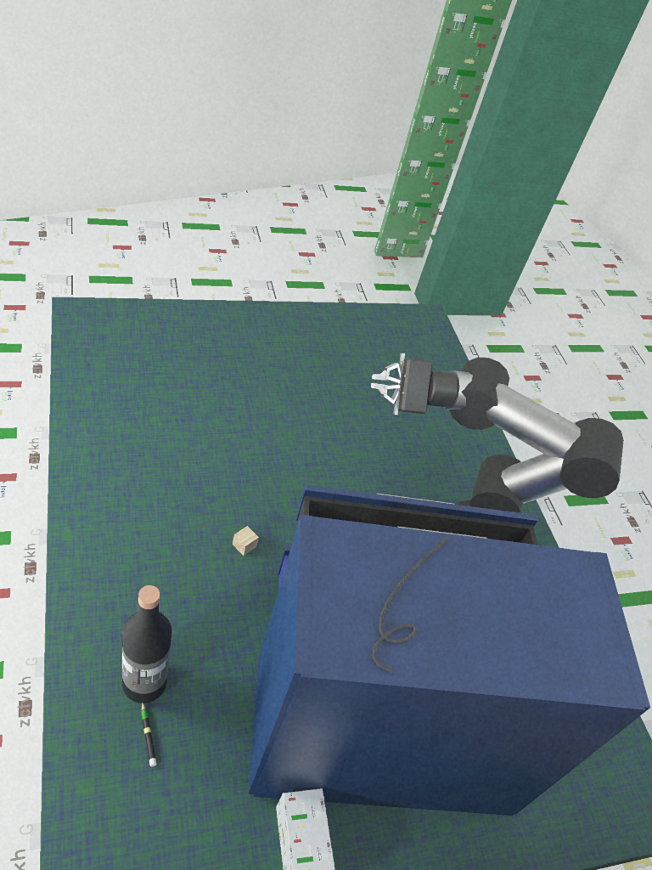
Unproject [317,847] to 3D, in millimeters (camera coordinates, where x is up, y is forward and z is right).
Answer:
(-618, 1135, -12)

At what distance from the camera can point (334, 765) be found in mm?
1127

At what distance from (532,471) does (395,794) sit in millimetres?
647

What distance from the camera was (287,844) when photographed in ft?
3.756

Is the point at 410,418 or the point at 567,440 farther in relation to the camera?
the point at 410,418

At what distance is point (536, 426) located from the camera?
1.470m

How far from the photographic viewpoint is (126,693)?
4.246 feet

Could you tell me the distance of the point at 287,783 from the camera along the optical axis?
3.895ft

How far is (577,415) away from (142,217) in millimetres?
2022

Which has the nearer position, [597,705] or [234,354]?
[597,705]

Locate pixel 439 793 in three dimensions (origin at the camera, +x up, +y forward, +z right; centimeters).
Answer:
(-57.3, 121.3, 18.2)

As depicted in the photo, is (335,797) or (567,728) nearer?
(567,728)

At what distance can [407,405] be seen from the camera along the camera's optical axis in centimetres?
151.1

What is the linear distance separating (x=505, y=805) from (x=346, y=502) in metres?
0.566

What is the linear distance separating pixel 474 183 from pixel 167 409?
162.8 cm

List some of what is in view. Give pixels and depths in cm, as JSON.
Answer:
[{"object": "bottle", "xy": [146, 649], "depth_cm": 116.2}, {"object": "cube", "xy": [245, 540], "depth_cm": 152.0}]

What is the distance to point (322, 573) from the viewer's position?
1008 mm

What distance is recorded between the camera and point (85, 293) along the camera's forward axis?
2.904 metres
